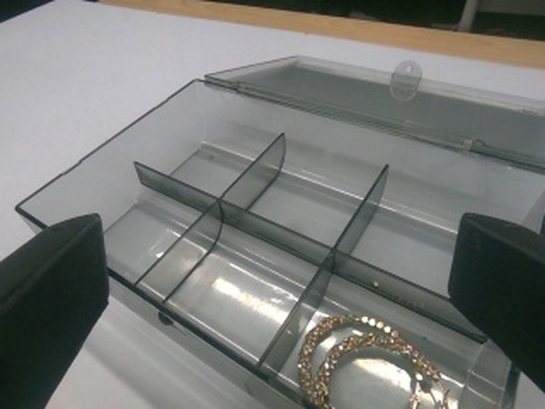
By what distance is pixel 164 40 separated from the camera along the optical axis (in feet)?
1.27

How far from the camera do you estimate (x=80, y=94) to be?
1.023 feet

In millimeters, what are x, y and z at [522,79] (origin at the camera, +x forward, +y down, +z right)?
(284, -91, 179)

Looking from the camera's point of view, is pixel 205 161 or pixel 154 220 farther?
pixel 205 161

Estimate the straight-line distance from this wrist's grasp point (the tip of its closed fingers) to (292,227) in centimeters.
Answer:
8.2

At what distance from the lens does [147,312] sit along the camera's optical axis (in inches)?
5.22

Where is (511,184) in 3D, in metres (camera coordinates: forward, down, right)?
(0.160, -0.008, 0.097)

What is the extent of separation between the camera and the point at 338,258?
15.4cm

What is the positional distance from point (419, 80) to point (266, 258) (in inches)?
7.51

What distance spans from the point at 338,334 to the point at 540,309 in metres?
0.09

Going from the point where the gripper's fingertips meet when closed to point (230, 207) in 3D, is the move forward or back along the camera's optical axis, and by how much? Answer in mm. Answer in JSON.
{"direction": "forward", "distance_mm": 61}

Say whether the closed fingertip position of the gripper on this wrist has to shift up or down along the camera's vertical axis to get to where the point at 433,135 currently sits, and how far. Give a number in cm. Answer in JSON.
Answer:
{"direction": "up", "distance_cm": 3.7}

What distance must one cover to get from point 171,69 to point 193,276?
236 millimetres

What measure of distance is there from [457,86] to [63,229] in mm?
277

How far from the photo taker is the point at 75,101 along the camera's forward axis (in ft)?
1.00

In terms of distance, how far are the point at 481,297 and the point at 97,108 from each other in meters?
0.30

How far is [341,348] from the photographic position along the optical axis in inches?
5.70

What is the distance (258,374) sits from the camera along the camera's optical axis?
0.333 ft

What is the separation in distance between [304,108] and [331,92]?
9.5cm

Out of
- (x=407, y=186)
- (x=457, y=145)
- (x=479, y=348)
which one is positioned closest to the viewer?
(x=479, y=348)

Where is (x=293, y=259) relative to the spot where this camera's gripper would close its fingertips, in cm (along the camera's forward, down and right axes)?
(6.1, 1.9, 1.1)

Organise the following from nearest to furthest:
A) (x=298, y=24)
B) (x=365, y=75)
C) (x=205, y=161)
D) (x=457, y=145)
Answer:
1. (x=457, y=145)
2. (x=205, y=161)
3. (x=365, y=75)
4. (x=298, y=24)

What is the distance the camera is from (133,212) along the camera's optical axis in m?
0.20

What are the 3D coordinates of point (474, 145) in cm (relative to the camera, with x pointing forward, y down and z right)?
(16.2, -2.4, 8.3)

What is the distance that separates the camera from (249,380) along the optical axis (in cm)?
11.2

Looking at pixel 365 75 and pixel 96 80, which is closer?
pixel 365 75

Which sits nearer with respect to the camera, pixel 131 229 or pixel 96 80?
pixel 131 229
